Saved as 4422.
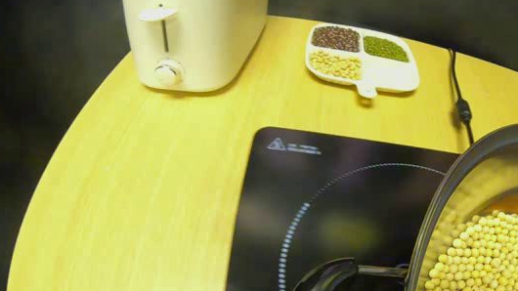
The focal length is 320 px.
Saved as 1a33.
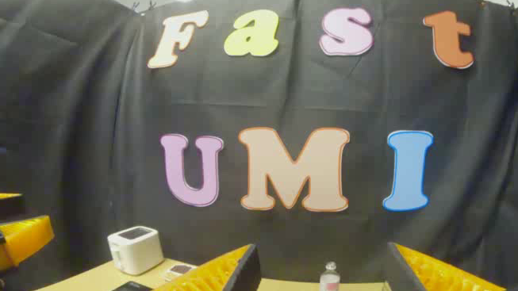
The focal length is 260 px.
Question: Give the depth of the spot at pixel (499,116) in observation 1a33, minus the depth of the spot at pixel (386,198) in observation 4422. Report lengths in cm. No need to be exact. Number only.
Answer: 38

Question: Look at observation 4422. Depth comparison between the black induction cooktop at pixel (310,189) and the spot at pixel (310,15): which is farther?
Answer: spot at pixel (310,15)

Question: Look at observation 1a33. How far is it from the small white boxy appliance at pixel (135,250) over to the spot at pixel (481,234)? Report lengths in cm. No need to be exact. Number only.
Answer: 126

